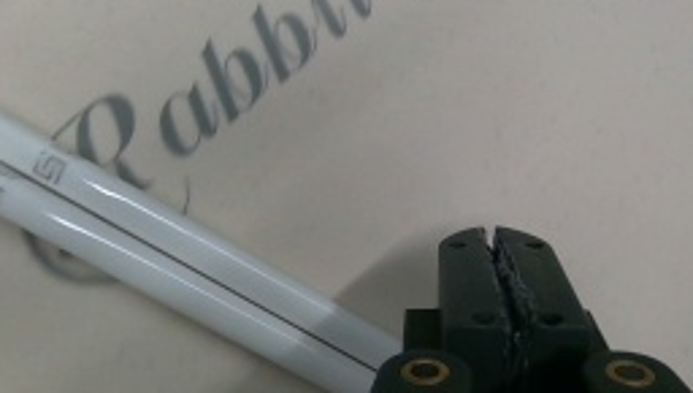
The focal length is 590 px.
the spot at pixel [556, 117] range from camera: 12.9 centimetres
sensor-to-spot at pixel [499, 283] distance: 8.4 centimetres
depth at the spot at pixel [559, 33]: 13.7 centimetres
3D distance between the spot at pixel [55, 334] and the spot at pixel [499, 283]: 8.0 centimetres
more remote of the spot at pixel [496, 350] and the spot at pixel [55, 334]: The spot at pixel [55, 334]
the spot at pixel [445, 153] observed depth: 12.6 centimetres
